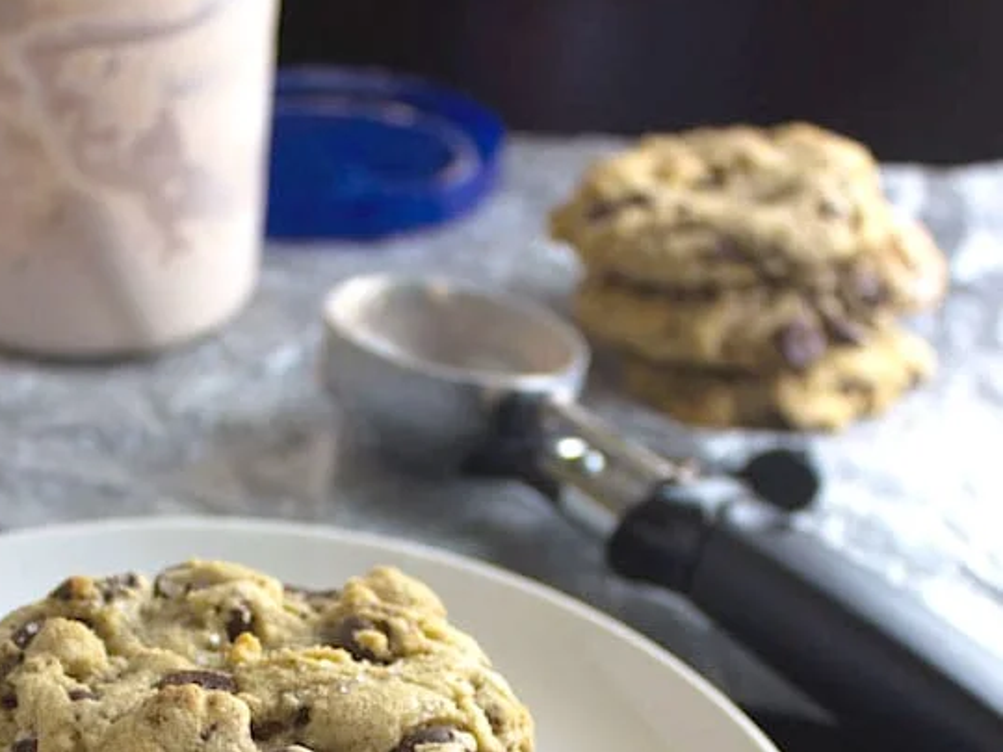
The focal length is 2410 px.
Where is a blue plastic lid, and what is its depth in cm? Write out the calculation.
Position in the image: (374, 155)
Edges: (272, 158), (502, 147)
Apparent size = √((502 − 272)² + (158 − 147)²) = 230 px
Physical size ≈ 7.0 cm
Depth = focal length × physical size ÷ apparent size = 2410 × 7.0 ÷ 230 = 73.3 cm
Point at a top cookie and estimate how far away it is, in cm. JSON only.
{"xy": [227, 739], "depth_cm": 33.5}
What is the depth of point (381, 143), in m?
0.738
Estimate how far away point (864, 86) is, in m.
0.925
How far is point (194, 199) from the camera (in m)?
0.570
